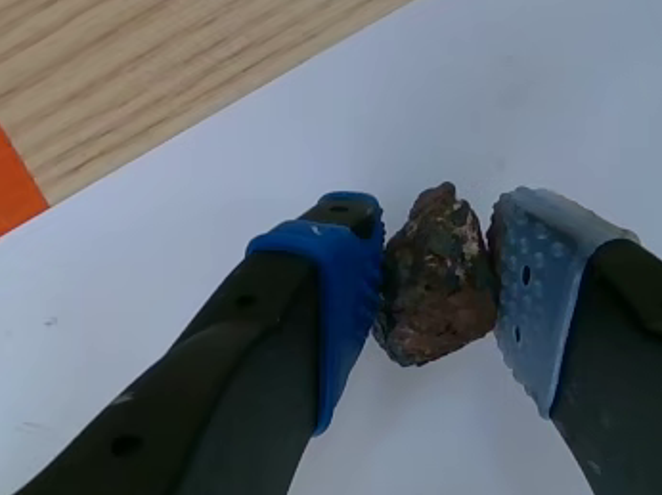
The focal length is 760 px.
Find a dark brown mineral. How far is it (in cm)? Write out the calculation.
Position in the image: (437, 279)
Endpoints: (383, 275), (492, 275)
Apparent span = 492 - 383 = 109 px
Real span ~ 2.0 cm
Depth = focal length * real span / apparent span = 760 * 2.0 / 109 = 13.9 cm
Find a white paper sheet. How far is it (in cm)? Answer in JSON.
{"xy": [586, 65], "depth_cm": 12.7}
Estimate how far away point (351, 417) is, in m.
0.130
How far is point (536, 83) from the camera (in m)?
0.127
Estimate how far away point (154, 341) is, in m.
0.127
